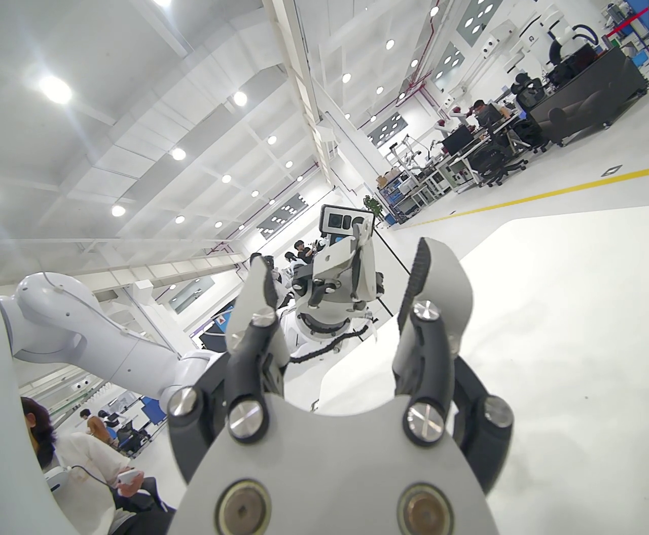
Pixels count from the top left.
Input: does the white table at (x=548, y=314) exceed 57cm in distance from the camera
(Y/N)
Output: N
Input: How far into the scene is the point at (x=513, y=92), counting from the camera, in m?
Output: 3.458m
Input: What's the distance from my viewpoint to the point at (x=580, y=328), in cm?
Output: 23.1cm
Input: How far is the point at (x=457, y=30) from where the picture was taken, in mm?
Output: 5750mm
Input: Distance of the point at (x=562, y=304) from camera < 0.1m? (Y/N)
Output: N
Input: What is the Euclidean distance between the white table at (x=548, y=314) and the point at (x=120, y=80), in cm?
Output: 404.7cm
